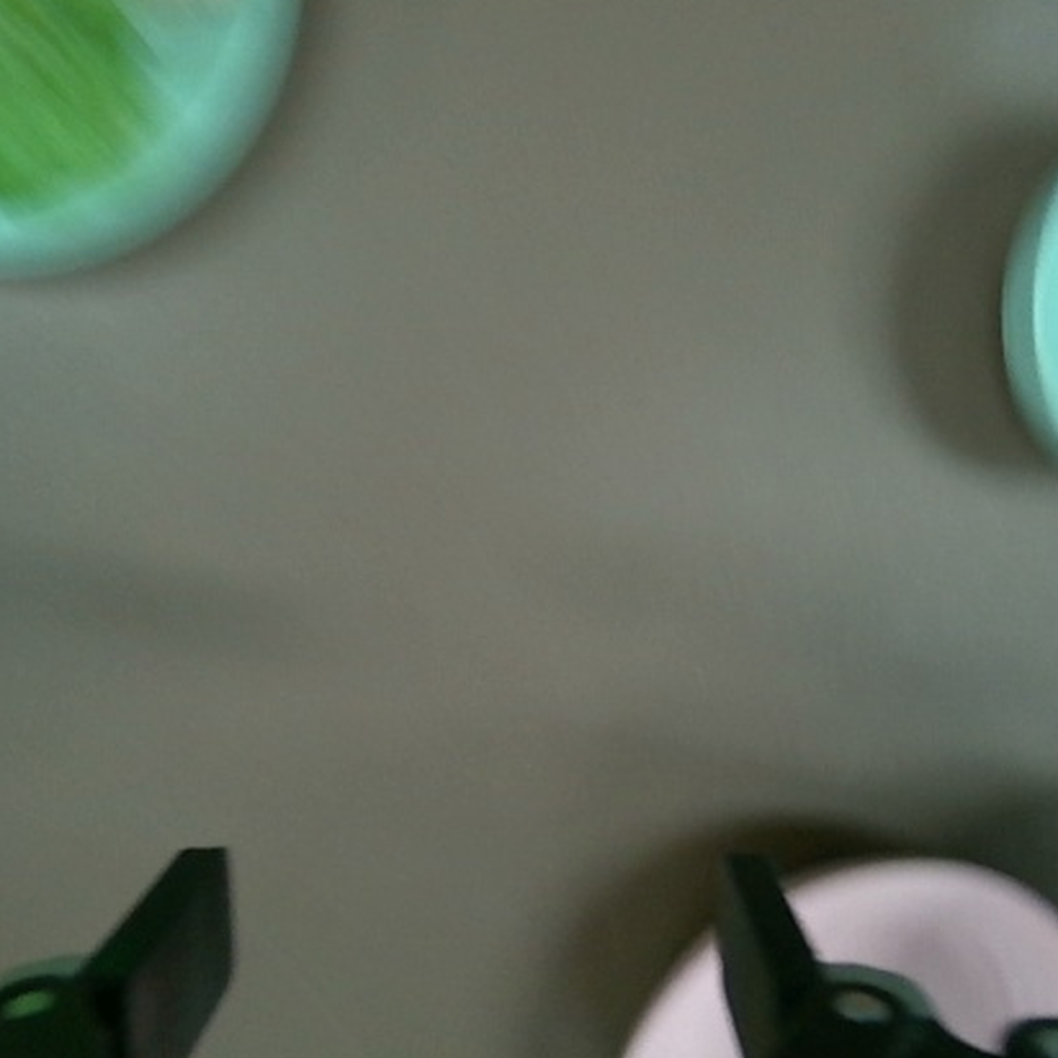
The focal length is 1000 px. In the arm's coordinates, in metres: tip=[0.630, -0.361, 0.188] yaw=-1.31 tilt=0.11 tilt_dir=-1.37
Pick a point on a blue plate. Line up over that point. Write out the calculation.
Blue plate: pixel (222, 60)
Spot straight below the gripper: (449, 673)
Error right in the picture ≈ -0.068 m
Error up in the picture ≈ 0.204 m
Picture right, in the arm's axes = (cos(yaw), sin(yaw)) = (cos(-1.31), sin(-1.31)) = (0.258, -0.966)
Picture up, in the arm's axes = (-sin(yaw), cos(yaw)) = (0.966, 0.258)
Move = error right · picture right + error up · picture up = -0.068 · (0.258, -0.966) + 0.204 · (0.966, 0.258) = (0.180, 0.118) m
Goal = tip + move = (0.630, -0.361) + (0.180, 0.118) = (0.810, -0.243) m
Length of the move = √(0.180² + 0.118²) = 0.215 m
Lined up before the move (within 0.02 m)? 0.215 ≥ 0.02, so no
